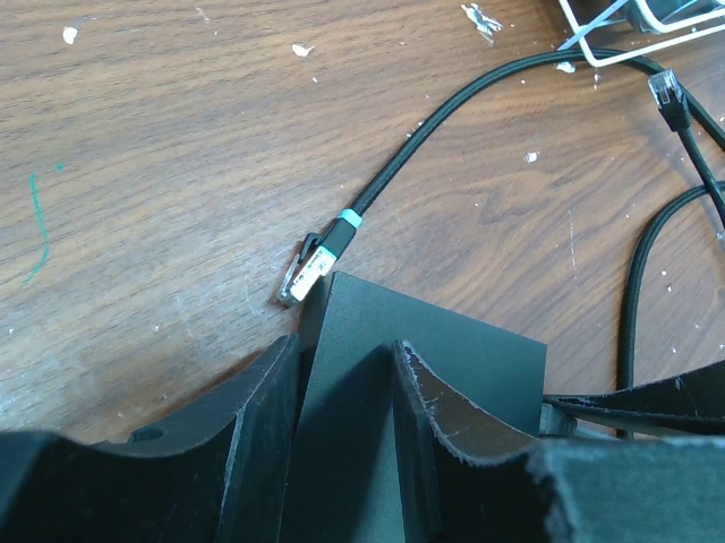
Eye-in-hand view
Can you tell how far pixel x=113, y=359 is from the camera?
~13.7 centimetres
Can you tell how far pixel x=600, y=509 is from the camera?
~3.1 centimetres
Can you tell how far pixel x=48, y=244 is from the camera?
~13.5 centimetres
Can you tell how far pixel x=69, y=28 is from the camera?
~14.9 centimetres
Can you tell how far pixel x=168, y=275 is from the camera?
~14.8 centimetres
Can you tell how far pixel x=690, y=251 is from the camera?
~29.3 centimetres
